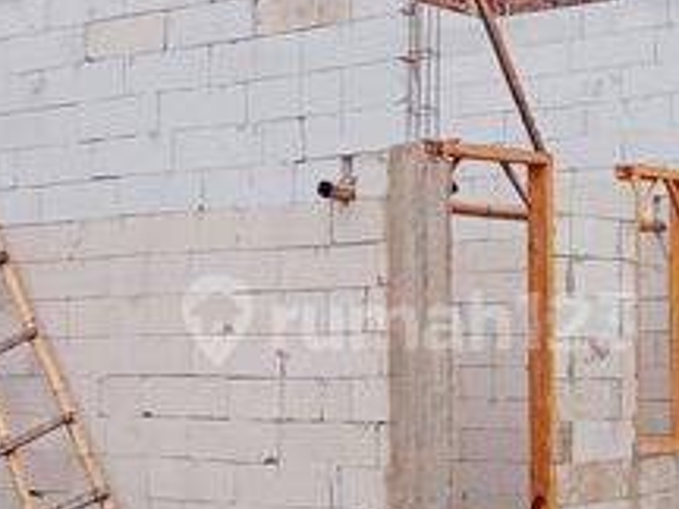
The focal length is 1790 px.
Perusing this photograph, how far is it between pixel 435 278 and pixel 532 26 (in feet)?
15.3

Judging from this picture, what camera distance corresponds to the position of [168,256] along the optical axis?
29.2 feet

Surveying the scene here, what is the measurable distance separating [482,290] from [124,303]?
206 centimetres

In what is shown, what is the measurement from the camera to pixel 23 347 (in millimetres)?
9702

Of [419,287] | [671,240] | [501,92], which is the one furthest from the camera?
[501,92]

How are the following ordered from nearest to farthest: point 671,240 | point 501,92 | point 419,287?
point 419,287
point 671,240
point 501,92

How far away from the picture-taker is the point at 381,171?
26.5ft

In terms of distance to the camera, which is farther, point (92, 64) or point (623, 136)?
point (623, 136)

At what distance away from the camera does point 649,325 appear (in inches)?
414

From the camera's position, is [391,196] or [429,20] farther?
[429,20]

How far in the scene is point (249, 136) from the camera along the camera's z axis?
9.16 m

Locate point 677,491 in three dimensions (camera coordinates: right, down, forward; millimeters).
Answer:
(1824, 1280, 9536)

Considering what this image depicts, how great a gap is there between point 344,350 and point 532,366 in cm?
106

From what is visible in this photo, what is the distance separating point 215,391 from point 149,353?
497 millimetres

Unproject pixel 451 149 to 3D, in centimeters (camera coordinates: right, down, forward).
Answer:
(50, -47, 799)

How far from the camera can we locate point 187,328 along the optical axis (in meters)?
8.82

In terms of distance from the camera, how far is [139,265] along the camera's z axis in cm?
906

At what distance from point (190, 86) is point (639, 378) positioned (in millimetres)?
3046

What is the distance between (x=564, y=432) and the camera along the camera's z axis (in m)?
8.71

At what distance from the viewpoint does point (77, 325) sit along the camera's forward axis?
9405 mm

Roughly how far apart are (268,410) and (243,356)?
0.30 meters

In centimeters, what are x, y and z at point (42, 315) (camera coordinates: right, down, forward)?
(-158, 33, 960)
